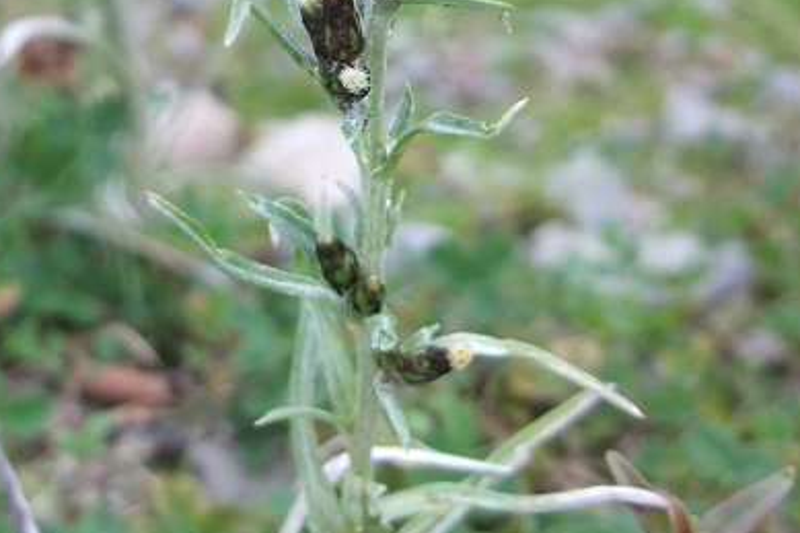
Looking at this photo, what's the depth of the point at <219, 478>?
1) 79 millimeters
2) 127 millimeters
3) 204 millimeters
3
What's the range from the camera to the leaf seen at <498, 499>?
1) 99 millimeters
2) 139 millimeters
2
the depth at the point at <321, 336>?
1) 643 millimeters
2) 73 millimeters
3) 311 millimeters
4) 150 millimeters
4
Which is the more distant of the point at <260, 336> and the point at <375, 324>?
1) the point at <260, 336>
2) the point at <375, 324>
1
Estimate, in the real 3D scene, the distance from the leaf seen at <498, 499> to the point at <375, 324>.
14 millimeters
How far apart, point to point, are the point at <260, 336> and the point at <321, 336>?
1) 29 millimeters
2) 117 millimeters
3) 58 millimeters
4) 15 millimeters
3
